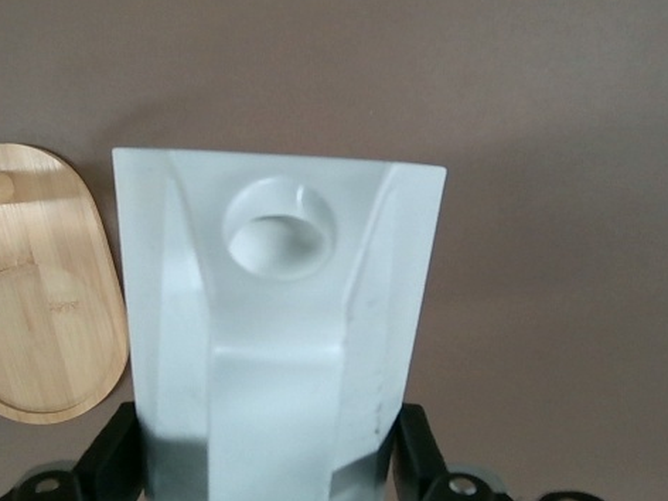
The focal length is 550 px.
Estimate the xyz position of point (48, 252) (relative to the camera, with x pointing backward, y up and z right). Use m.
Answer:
(-0.403, -0.002, -0.216)

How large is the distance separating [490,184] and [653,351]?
8.08 inches

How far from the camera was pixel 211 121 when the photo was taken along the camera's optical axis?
16.23 inches

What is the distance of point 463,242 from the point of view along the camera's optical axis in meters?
0.448

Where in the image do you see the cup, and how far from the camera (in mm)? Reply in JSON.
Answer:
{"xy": [280, 348], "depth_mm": 112}

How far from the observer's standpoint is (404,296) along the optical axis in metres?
0.124

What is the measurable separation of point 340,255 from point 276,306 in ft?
0.054

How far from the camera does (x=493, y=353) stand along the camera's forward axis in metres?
0.465

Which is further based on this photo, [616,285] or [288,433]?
[616,285]

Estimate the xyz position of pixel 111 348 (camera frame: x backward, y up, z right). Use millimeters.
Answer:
(-421, -77, -174)

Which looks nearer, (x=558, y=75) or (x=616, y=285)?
(x=558, y=75)

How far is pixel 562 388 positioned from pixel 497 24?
0.303m

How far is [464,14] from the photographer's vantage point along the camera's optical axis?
42.1cm

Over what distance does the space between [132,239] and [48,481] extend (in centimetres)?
5.2

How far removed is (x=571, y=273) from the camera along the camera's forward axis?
18.18 inches

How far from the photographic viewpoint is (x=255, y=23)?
15.96 inches

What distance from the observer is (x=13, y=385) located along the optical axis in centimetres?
41.7

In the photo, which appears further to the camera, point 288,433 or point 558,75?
point 558,75
